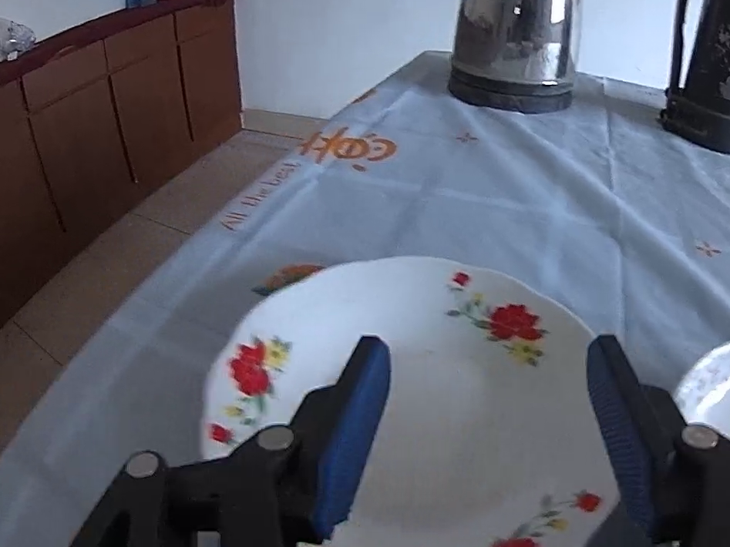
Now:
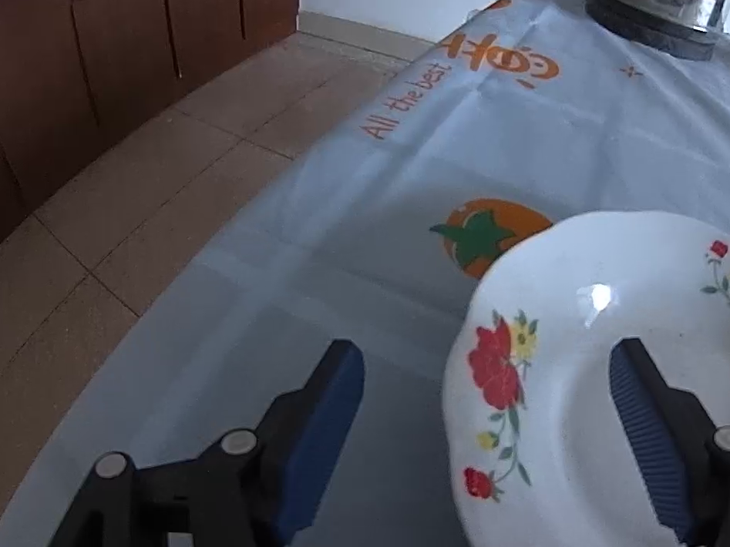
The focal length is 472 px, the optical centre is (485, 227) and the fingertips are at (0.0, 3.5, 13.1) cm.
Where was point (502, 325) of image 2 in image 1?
[259, 344]
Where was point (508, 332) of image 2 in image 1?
[263, 349]
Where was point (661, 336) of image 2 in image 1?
[408, 353]
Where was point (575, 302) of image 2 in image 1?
[326, 329]
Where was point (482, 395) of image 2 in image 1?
[235, 385]
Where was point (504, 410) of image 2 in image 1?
[253, 396]
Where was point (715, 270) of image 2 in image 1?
[457, 296]
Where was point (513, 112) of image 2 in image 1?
[340, 193]
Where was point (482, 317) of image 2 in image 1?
[243, 339]
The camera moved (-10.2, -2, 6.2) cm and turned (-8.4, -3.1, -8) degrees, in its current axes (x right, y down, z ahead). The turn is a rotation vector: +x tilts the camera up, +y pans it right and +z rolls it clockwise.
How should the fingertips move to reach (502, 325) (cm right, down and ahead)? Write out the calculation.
Match in image 1: (259, 344)
Lens distortion: too large to triangulate
Estimated depth ≈ 14.2 cm
Right of the camera = (x - centre x) * depth / focal length = (502 - 485) * 14.2 / 472 = 0.5 cm
Down from the camera = (y - centre y) * depth / focal length = (325 - 227) * 14.2 / 472 = 2.9 cm
From the fingertips = (right, down, depth) - fingertips = (0.5, 2.9, 14.2) - (0.0, 3.5, 13.1) = (0.5, -0.6, 1.1) cm
Between the fingers? maybe
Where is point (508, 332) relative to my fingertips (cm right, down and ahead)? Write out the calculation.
Match in image 1: (263, 349)
Lens distortion: too large to triangulate
Estimated depth ≈ 14.2 cm
Right of the camera = (x - centre x) * depth / focal length = (508 - 485) * 14.2 / 472 = 0.7 cm
Down from the camera = (y - centre y) * depth / focal length = (332 - 227) * 14.2 / 472 = 3.2 cm
From the fingertips = (right, down, depth) - fingertips = (0.7, 3.2, 14.2) - (0.0, 3.5, 13.1) = (0.7, -0.3, 1.1) cm
Between the fingers? maybe
